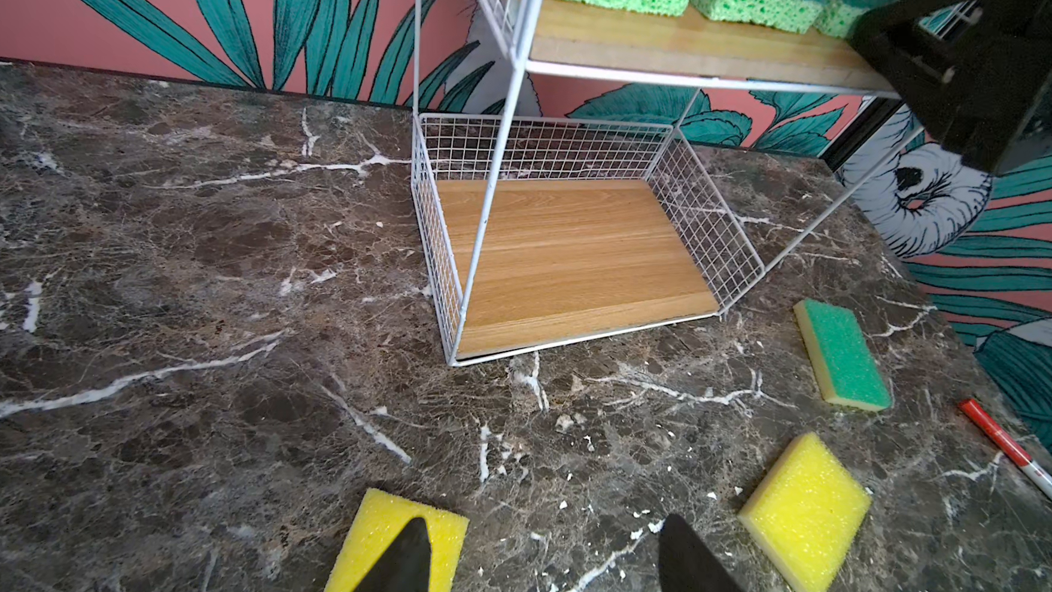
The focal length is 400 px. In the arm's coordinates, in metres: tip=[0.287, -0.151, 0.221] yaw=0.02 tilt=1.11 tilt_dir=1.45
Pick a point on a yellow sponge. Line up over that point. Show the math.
Yellow sponge: at (383, 513)
Where the gripper would land: (447, 588)
Error right in the picture: about -0.044 m
Error up in the picture: about 0.036 m
Picture right, in the arm's axes = (cos(yaw), sin(yaw)) = (cos(0.02), sin(0.02)) = (1.000, 0.020)
Picture up, in the arm's axes = (-sin(yaw), cos(yaw)) = (-0.020, 1.000)
Move = error right * picture right + error up * picture up = -0.044 * (1.000, 0.020) + 0.036 * (-0.020, 1.000) = (-0.045, 0.035) m
Target = tip + move = (0.287, -0.151) + (-0.045, 0.035) = (0.242, -0.116) m
Length of the move = sqrt((-0.045)^2 + 0.035^2) = 0.057 m
Already lined up (within 0.02 m)? 0.057 >= 0.02, so no
